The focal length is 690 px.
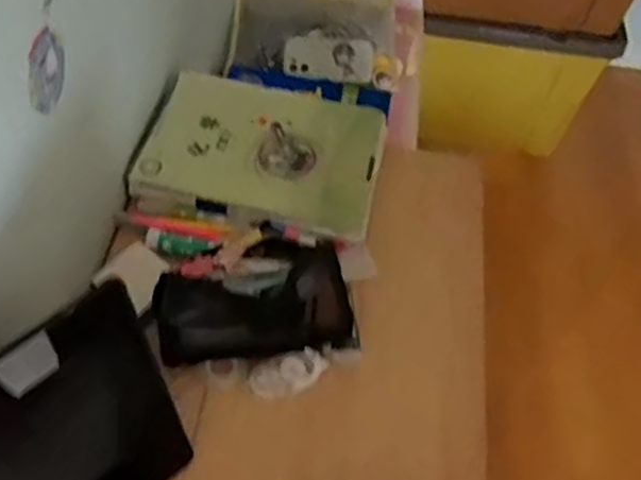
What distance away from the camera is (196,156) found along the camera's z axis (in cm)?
86.9

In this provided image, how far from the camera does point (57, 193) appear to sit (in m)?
0.76

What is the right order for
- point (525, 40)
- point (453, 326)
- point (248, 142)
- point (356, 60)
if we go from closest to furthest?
point (453, 326)
point (248, 142)
point (356, 60)
point (525, 40)

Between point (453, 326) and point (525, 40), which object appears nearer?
point (453, 326)

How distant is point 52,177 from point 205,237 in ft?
0.62

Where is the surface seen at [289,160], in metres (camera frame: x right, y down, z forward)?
(-0.040, -0.101, 0.876)

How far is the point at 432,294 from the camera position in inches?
31.73

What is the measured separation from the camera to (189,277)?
697 mm

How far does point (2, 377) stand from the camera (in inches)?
18.21

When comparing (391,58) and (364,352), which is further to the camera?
(391,58)

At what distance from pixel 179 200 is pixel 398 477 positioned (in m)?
0.40

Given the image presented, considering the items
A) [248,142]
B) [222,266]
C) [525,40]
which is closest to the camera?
[222,266]

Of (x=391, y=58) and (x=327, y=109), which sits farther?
(x=391, y=58)

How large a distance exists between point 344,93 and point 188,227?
1.661 ft

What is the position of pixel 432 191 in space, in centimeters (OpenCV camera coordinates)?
(13.5, -6.0, 86.5)

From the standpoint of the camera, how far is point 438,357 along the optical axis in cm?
79.6

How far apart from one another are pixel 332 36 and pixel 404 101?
0.19m

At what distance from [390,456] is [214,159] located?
413 millimetres

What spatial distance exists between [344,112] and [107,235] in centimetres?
35.4

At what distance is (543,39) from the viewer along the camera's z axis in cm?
167.9

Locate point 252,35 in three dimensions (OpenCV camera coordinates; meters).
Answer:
(-0.131, -0.395, 1.314)

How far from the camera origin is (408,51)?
1.37m

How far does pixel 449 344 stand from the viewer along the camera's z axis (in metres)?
0.80
